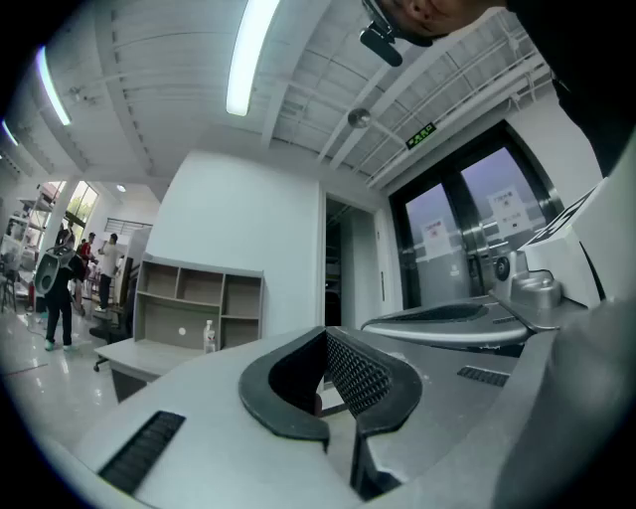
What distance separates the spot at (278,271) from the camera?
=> It's 1139 millimetres away.
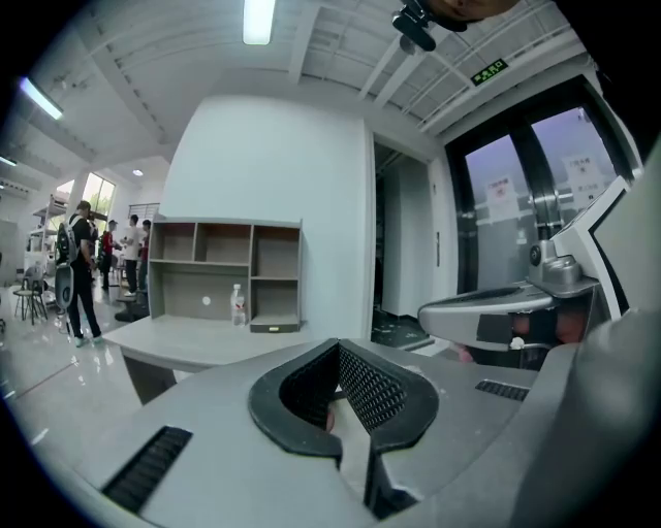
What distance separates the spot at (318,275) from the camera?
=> It's 958 millimetres away.
